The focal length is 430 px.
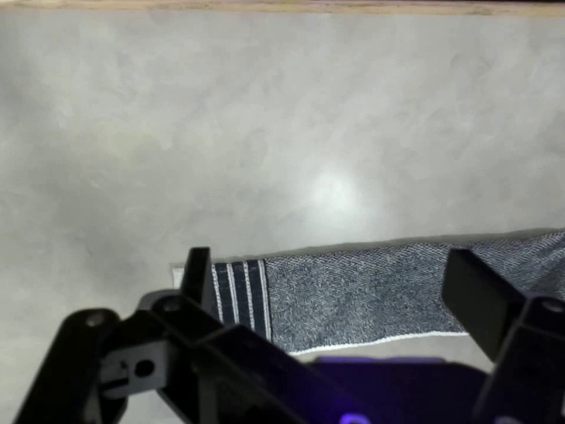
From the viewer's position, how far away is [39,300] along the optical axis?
505 mm

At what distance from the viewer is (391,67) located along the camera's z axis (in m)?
0.451

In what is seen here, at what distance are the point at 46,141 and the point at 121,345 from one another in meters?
0.395

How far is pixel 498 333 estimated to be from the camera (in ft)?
0.437

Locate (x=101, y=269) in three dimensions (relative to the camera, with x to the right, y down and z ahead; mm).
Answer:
(-216, 69, 500)

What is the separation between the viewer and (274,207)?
1.640 ft

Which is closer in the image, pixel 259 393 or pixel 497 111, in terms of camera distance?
pixel 259 393

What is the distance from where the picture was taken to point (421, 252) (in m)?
0.551

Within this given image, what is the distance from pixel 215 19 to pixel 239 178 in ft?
0.533

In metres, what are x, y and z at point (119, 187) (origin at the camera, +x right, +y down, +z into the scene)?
(-0.178, -0.027, 0.460)

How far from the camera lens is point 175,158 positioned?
0.455m

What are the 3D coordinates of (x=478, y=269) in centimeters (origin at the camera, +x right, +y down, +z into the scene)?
(6.2, 1.8, 14.3)

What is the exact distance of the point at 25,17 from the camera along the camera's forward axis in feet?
1.234

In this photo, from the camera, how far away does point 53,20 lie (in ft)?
1.250

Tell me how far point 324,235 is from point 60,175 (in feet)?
1.005

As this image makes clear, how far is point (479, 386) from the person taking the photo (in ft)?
0.305

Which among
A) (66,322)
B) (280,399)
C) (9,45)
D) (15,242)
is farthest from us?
(15,242)

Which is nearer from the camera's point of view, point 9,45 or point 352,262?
point 9,45

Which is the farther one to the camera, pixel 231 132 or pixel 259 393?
pixel 231 132

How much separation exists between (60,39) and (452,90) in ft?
1.299

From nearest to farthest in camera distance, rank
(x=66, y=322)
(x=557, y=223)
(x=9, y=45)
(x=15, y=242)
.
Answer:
(x=66, y=322) → (x=9, y=45) → (x=15, y=242) → (x=557, y=223)

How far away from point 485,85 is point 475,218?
0.537 feet

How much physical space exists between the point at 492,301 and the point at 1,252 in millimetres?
511
